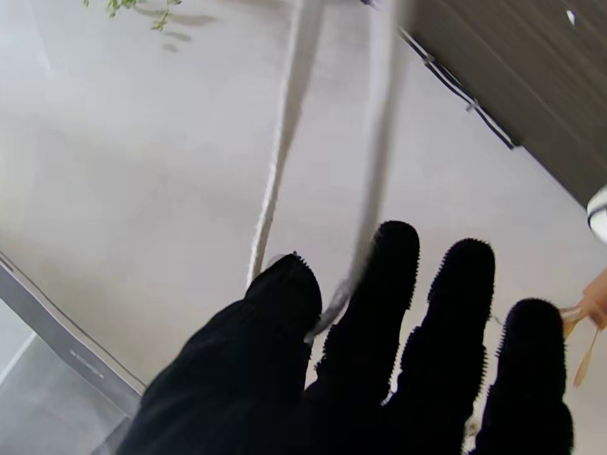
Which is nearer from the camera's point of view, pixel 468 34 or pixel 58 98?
pixel 468 34

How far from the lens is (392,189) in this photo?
0.416 m

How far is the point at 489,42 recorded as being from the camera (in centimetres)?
27.2

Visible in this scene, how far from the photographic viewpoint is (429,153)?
40.8 cm

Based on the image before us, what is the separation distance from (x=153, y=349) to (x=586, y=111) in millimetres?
511

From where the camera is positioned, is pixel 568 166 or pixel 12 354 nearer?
pixel 568 166

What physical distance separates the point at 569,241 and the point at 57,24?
65.0 centimetres

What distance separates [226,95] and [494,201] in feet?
1.117

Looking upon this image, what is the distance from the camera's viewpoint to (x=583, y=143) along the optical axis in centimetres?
27.8

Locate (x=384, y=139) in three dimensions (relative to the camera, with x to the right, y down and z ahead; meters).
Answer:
(0.095, -0.103, 0.410)

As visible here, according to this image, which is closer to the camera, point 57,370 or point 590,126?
point 590,126

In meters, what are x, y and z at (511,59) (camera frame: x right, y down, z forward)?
(0.162, -0.131, 0.269)

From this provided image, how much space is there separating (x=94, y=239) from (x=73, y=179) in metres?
0.075

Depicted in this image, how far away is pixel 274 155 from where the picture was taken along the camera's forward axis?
1.374 ft

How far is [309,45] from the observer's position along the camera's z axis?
0.403 m

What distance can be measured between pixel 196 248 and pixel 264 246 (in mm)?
85

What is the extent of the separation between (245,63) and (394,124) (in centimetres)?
18.5

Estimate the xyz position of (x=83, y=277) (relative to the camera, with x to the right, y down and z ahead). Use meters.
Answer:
(-0.277, 0.064, 0.441)

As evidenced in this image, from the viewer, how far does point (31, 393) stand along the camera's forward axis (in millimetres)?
461

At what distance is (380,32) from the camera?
1.302 ft

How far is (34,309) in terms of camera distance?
1.444 ft
